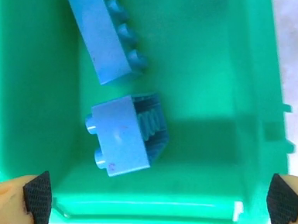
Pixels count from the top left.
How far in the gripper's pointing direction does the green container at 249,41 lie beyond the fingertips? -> 0.035 m
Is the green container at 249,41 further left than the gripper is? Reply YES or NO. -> NO
